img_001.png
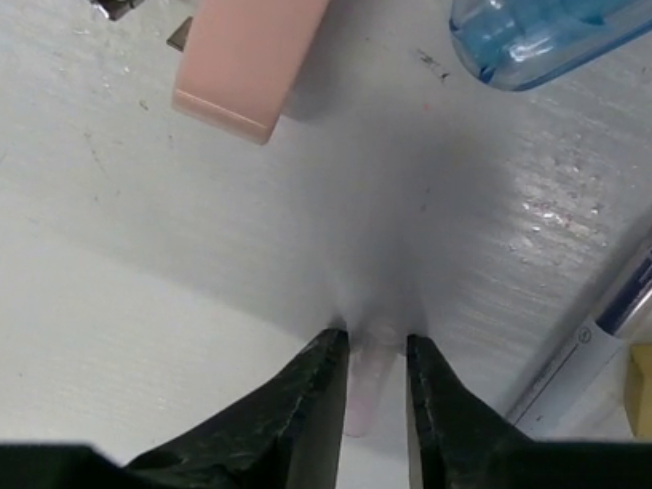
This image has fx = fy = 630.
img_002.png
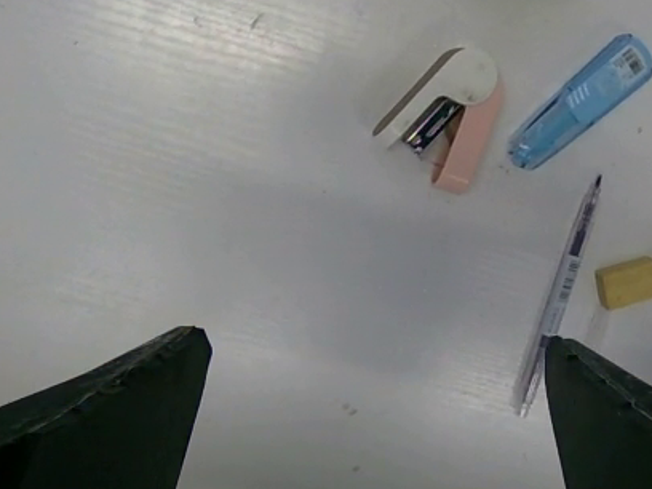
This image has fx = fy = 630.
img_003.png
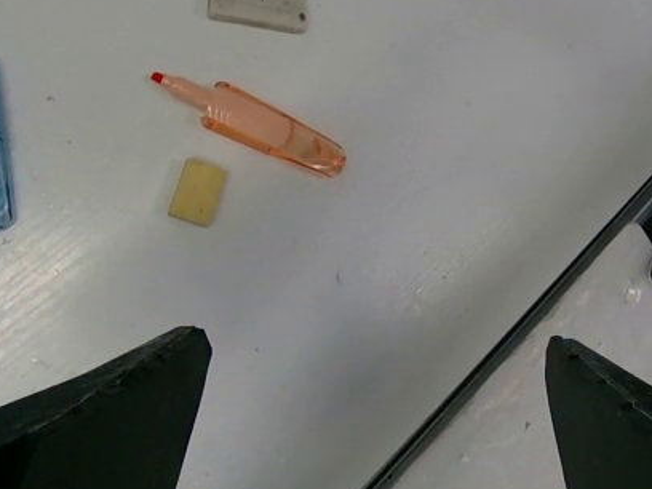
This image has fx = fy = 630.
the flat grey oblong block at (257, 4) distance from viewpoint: 14.3 in
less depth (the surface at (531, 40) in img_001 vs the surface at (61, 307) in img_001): The surface at (531, 40) in img_001
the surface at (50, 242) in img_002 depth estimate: 13.1 in
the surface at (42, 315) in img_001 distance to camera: 6.1 in
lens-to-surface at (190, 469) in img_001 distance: 2.7 in
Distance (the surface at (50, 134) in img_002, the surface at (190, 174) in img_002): 2.7 in
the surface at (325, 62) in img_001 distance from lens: 4.4 in
